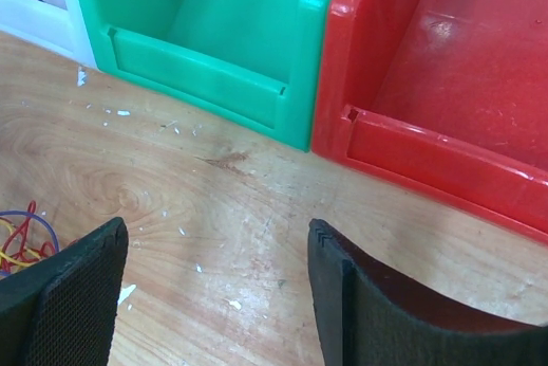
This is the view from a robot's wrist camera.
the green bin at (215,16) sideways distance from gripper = 0.006 m to the left
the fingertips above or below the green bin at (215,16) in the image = below
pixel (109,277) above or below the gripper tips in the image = below
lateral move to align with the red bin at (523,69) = 0.126 m to the right
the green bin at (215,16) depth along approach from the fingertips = 0.143 m
